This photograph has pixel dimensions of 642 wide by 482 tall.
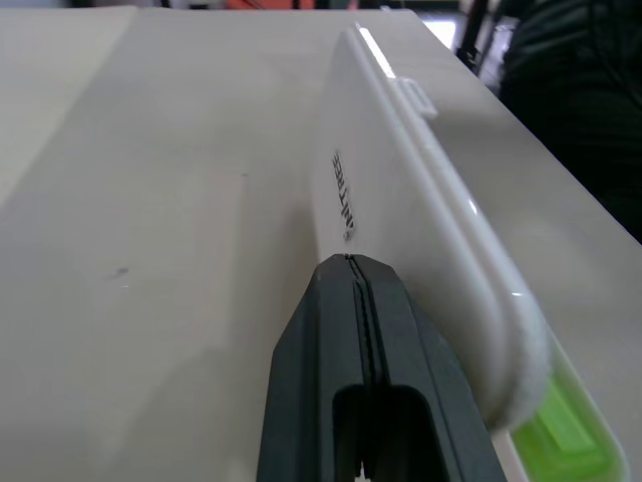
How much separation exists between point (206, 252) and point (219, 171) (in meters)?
0.079

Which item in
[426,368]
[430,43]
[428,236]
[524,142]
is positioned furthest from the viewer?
[430,43]

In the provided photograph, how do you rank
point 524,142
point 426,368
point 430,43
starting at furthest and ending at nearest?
1. point 430,43
2. point 524,142
3. point 426,368

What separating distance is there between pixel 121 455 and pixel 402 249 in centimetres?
12.4

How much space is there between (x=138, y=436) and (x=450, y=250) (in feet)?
0.428

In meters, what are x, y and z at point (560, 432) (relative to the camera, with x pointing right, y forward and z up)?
(0.083, 0.136, -0.066)

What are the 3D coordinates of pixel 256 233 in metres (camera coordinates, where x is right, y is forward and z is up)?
(-0.036, 0.220, 0.005)

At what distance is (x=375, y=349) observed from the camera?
0.064 m

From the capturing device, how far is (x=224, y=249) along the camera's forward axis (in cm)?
21.1

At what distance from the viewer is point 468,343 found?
0.075 metres

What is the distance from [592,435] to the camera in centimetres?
13.7

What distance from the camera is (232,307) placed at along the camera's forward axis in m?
0.184

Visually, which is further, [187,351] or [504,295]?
[187,351]

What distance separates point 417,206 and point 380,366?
46mm

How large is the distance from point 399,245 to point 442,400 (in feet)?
0.158

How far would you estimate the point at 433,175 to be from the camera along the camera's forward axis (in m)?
0.098

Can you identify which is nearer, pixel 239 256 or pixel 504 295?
pixel 504 295

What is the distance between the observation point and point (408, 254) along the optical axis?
0.096 m

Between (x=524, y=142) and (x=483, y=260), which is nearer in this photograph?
(x=483, y=260)

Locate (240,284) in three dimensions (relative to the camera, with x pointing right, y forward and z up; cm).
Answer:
(-3.9, 19.4, -2.0)

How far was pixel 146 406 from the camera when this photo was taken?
5.92 inches

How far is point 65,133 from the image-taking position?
1.005ft
